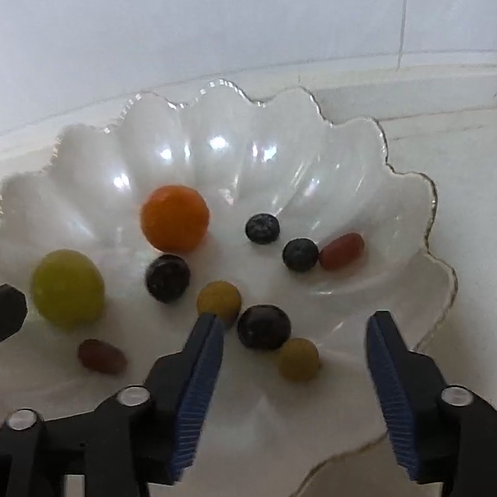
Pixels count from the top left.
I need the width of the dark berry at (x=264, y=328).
2.7 centimeters.
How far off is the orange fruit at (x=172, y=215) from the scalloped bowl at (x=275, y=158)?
8.5 centimeters.
